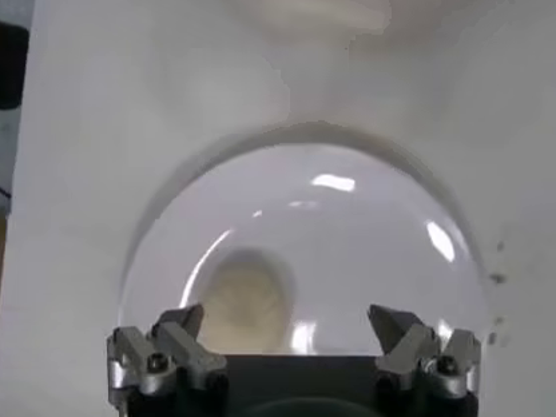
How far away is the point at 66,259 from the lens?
364 mm

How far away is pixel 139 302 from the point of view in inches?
14.01

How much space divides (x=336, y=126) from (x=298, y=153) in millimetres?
47

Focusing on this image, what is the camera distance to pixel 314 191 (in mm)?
370

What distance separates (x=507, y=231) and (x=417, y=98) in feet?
0.467

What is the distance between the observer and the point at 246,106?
37.7 centimetres

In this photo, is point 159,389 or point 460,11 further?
point 460,11

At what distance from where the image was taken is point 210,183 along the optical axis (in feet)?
1.150

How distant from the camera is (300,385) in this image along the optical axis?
14.8cm

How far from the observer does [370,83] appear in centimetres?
38.5

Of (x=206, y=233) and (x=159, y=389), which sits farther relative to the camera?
(x=206, y=233)

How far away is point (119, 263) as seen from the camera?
0.366 m

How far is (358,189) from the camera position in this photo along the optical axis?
0.370 meters

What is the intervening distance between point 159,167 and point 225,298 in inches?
4.88

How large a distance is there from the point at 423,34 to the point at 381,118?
8.5cm

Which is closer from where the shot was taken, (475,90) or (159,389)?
(159,389)

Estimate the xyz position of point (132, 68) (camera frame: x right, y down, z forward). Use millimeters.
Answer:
(-125, -120, 372)

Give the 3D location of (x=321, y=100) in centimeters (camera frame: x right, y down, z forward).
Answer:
(3.7, -9.3, 38.1)

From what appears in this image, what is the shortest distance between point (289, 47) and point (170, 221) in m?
0.181

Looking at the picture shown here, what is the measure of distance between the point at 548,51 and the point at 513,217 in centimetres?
15.3

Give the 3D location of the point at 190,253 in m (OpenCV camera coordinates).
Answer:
(-0.073, 0.037, 0.361)
